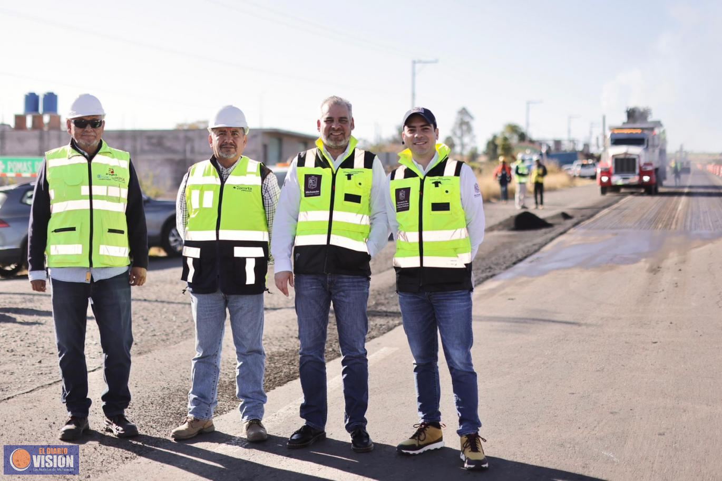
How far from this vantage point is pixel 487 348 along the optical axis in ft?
24.5

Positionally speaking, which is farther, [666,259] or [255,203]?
[666,259]

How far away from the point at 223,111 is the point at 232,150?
260 mm

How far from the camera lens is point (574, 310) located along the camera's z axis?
31.0 ft

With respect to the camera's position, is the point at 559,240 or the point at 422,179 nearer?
the point at 422,179

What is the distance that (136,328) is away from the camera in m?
8.61

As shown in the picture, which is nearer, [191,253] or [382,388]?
[191,253]

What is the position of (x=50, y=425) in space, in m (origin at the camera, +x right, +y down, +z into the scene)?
(-2.02, 1.21, 5.09)

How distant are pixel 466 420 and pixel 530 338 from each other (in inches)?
139

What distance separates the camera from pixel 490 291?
11.2 meters

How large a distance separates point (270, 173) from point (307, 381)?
4.48ft

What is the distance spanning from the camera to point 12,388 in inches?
236

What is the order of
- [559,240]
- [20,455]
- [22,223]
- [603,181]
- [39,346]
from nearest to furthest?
[20,455], [39,346], [22,223], [559,240], [603,181]

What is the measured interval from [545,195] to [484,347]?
30.6 m

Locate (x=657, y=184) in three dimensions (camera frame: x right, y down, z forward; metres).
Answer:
(13.98, -2.65, 36.78)

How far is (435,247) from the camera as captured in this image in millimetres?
4652

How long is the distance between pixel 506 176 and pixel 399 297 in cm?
2684

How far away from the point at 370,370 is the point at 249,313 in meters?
1.95

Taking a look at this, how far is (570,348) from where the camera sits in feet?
24.2

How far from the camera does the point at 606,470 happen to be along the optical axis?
434 centimetres

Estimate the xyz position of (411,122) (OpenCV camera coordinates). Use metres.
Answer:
(0.30, -0.71, 4.70)

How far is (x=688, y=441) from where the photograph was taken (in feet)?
15.7

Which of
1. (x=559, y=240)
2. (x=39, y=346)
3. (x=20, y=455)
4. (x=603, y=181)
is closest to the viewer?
(x=20, y=455)
